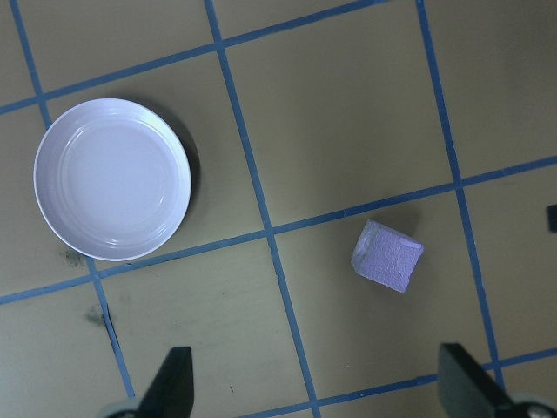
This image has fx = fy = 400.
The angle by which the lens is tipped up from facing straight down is 8 deg.
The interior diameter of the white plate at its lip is 19 centimeters.
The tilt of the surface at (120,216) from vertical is 89 deg.
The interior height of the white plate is 2 centimeters.
